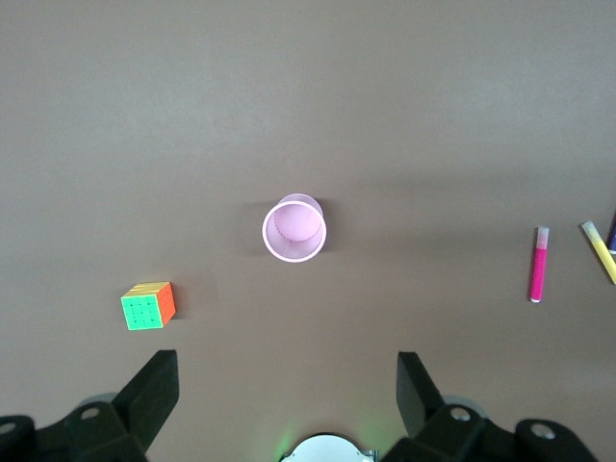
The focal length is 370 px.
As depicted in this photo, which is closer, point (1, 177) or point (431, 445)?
point (431, 445)

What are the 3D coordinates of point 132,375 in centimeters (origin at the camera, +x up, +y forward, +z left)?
(-27.0, 71.0, 34.2)

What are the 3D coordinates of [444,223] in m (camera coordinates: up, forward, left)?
(0.019, 0.625, -0.224)

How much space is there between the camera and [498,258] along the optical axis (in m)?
0.639

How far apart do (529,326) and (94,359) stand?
2.660 feet

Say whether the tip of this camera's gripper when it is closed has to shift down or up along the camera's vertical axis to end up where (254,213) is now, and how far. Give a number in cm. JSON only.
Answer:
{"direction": "up", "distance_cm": 9.9}

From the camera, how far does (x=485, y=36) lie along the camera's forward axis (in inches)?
21.73

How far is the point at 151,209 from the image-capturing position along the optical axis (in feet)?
2.058

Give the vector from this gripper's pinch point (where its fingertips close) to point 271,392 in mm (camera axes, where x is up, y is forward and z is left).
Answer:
(-239, 549, 64)

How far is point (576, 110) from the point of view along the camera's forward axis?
577 millimetres

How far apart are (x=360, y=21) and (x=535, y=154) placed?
1.136 ft

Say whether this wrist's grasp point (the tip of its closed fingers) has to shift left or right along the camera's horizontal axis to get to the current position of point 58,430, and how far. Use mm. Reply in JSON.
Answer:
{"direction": "left", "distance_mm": 60}

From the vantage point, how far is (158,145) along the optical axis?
23.65 inches

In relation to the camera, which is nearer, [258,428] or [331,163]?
[331,163]

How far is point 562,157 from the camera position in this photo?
0.595 meters

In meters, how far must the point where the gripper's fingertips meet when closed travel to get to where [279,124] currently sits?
0.489

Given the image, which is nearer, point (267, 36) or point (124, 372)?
point (267, 36)

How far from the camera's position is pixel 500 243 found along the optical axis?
633 mm

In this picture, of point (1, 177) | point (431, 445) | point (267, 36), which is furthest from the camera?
point (1, 177)

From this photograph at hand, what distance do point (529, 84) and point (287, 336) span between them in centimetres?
57.6

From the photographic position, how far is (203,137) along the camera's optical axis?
597 mm

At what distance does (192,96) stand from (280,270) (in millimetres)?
316

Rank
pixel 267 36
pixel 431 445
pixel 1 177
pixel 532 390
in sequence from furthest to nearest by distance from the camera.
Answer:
pixel 532 390 > pixel 1 177 > pixel 267 36 > pixel 431 445

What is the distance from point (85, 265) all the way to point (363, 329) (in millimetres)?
509

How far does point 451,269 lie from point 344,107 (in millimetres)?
330

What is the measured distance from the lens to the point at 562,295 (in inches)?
25.76

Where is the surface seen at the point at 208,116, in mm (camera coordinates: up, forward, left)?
(187, 589, 162)
